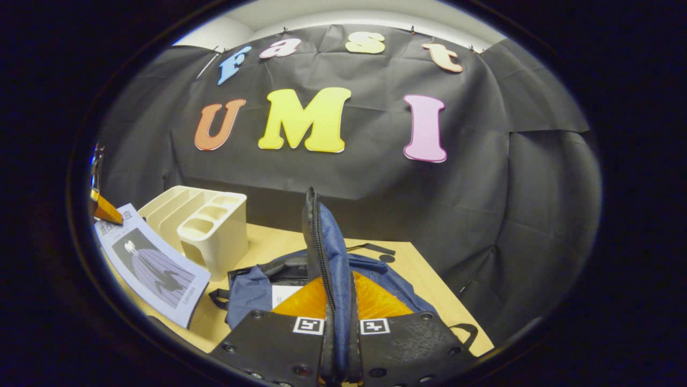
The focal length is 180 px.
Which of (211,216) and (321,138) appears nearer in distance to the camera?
(211,216)

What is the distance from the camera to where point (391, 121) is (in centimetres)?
52.6

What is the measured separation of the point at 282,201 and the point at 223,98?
74.9 cm

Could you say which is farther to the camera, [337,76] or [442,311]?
[337,76]

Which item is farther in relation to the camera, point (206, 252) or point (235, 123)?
point (235, 123)

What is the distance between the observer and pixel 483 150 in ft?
1.56

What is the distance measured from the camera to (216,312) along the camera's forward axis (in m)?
0.22

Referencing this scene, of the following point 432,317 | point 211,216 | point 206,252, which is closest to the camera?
point 432,317

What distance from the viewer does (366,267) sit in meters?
0.37

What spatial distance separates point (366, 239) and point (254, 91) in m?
0.91

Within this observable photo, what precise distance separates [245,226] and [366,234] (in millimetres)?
431

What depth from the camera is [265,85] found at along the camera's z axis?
0.56 m

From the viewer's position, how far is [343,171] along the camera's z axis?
1.934ft

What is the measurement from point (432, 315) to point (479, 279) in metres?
0.84

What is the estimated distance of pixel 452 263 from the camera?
60.5cm

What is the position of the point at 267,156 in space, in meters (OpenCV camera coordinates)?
(-0.285, -0.235, 0.622)

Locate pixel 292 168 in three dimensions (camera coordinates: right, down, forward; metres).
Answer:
(-0.176, -0.171, 0.615)

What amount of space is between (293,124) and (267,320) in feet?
2.28

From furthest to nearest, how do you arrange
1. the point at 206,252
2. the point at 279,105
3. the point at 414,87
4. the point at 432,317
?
1. the point at 279,105
2. the point at 414,87
3. the point at 206,252
4. the point at 432,317

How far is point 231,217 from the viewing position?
0.35 meters

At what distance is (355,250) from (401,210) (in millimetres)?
227

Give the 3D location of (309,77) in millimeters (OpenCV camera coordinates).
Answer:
(-130, -626, 535)

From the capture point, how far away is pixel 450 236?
588mm
